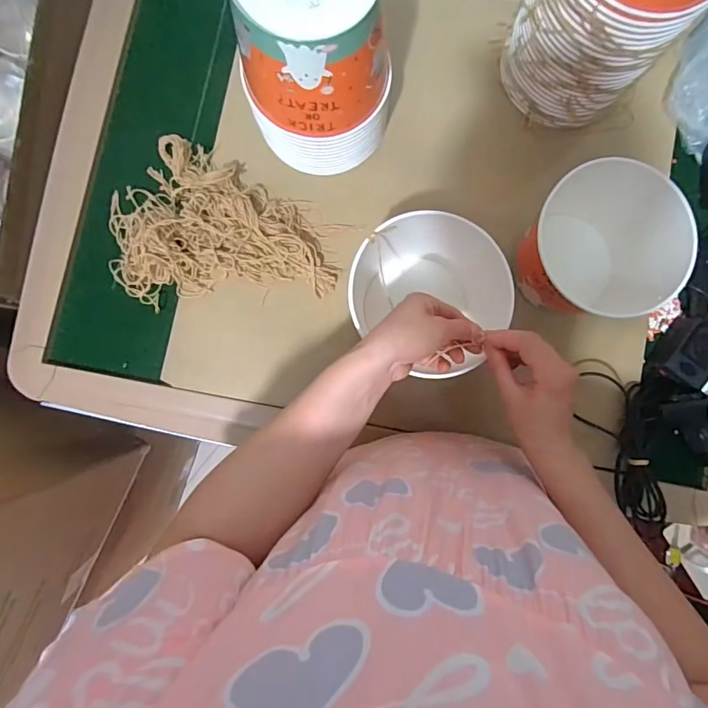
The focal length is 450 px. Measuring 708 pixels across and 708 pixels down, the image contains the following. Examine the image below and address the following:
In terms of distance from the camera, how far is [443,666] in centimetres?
22.5

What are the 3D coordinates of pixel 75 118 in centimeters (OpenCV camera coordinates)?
(-35.0, -30.0, 58.2)

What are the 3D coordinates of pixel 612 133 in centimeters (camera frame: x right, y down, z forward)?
(35.9, -30.7, 59.3)

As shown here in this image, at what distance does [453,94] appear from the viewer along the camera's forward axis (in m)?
0.576

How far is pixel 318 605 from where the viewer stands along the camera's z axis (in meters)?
0.244

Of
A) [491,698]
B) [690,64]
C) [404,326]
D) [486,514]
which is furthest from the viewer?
[690,64]

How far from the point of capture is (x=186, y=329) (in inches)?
22.88

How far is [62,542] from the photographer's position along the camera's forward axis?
2.331ft

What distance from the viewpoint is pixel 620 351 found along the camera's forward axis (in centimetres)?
57.0

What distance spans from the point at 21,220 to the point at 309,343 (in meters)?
0.455

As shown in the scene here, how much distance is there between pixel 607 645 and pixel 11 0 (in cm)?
123.5

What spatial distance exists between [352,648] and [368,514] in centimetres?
9.3

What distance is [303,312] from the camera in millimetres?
575

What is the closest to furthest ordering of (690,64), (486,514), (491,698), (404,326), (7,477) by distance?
(491,698) → (486,514) → (404,326) → (690,64) → (7,477)

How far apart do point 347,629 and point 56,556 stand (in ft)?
2.139

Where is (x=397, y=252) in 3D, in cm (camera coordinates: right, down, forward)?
(5.7, -12.9, 56.2)

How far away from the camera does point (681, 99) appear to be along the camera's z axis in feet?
1.784

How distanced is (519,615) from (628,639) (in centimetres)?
5.9

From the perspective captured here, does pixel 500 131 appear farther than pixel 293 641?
Yes

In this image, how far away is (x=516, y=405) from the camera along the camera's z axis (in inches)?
15.36

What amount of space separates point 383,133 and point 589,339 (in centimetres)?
37.8

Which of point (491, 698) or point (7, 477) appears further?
point (7, 477)

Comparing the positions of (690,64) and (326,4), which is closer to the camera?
(326,4)
